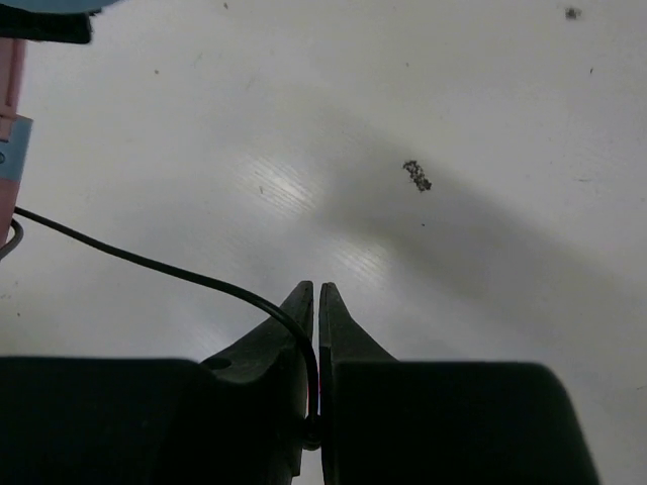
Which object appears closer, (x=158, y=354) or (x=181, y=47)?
(x=158, y=354)

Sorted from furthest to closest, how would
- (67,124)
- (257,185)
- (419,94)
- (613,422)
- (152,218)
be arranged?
1. (67,124)
2. (152,218)
3. (257,185)
4. (419,94)
5. (613,422)

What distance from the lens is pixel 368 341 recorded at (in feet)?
0.289

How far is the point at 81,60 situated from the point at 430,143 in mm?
371

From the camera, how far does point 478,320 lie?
28.3 centimetres

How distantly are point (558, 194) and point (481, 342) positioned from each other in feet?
0.389

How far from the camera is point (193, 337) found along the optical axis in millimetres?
336

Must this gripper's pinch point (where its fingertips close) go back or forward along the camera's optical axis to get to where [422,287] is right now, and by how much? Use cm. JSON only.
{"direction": "forward", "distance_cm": 14.7}

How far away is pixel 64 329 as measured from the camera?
37.1 centimetres

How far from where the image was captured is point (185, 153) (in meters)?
0.363

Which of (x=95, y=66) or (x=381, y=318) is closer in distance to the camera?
(x=381, y=318)

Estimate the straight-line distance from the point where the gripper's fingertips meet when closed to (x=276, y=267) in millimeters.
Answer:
182

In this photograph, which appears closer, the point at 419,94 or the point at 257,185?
the point at 419,94

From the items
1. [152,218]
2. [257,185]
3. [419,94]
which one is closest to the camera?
[419,94]

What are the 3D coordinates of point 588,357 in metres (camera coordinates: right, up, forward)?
(0.172, -0.079, 0.263)

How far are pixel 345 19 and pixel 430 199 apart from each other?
0.177 meters

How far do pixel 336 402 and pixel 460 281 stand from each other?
0.275 meters

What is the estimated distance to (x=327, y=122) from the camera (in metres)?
0.333

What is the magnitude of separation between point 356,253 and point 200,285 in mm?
139

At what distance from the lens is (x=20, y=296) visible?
1.277ft

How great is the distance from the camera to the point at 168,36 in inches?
15.20

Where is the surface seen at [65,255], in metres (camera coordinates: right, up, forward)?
(-0.260, -0.015, 0.382)

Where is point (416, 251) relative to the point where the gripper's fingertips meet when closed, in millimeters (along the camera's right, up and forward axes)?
(69, 10, 151)

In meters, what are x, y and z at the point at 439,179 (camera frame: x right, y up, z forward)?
(0.082, 0.046, 0.304)

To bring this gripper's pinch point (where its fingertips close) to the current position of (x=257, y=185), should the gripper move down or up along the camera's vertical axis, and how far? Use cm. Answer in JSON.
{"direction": "up", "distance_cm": 6.6}

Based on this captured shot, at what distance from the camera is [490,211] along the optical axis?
291 millimetres

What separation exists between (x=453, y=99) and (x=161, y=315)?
30.5cm
